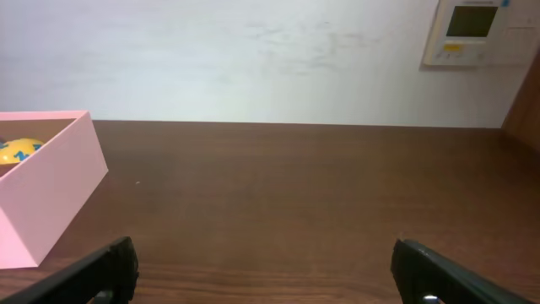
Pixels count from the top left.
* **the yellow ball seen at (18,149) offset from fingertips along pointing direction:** 25.6 cm
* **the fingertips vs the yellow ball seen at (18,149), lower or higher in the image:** lower
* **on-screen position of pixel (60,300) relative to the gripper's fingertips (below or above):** below
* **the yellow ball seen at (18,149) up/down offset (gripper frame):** 7.7 cm down
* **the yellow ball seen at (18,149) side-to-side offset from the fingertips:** 33.5 cm left
